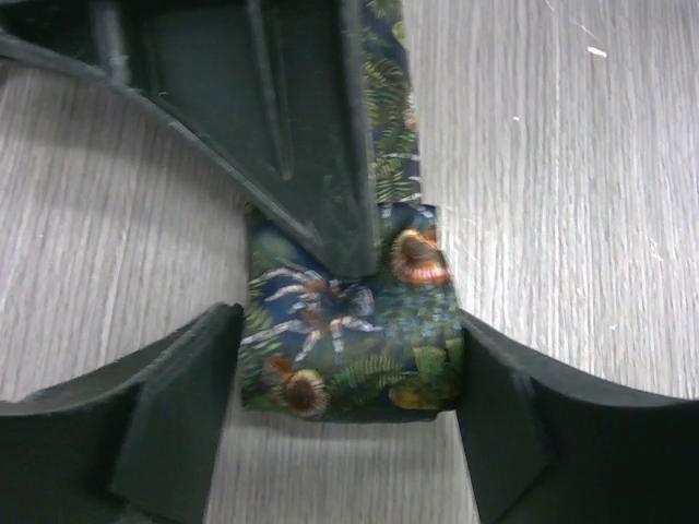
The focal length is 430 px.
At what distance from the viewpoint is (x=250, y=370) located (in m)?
0.12

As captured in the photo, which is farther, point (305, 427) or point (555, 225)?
point (555, 225)

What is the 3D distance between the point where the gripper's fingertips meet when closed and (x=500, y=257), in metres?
0.07

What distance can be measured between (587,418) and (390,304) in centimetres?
6.6

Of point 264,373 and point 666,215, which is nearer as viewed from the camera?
point 264,373

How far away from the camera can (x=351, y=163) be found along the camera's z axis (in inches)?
4.48

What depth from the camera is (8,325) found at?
0.15 meters

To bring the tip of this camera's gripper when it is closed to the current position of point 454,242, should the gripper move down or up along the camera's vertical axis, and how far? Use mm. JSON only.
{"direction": "up", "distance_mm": 27}

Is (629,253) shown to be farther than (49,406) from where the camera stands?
Yes

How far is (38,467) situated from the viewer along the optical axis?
0.06 meters

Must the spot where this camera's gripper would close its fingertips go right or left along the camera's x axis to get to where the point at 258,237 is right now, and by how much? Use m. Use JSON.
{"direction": "left", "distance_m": 0.024}

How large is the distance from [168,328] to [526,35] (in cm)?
19.4

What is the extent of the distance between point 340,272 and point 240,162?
0.04 meters

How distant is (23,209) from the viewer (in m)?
0.15

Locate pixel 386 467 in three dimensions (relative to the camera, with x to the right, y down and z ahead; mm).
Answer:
(12, 70, 147)

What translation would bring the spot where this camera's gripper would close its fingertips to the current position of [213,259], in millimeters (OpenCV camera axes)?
(-47, -20, 8)

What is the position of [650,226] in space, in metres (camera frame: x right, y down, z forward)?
(0.124, -0.016, 0.176)

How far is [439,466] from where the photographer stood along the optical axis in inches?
5.87

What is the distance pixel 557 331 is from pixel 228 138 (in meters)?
0.14

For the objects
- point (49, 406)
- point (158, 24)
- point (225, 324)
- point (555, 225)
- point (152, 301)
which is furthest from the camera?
point (555, 225)

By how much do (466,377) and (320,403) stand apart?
4.2 cm

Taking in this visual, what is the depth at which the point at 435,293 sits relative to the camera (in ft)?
0.40

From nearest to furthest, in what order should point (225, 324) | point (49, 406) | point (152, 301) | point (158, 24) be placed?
point (49, 406) < point (158, 24) < point (225, 324) < point (152, 301)

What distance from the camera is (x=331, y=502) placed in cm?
14.4

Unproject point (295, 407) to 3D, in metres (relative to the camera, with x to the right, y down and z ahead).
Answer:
(-0.016, 0.040, 0.121)

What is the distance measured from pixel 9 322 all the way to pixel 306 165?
0.12 m

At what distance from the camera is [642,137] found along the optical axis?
18.4 cm
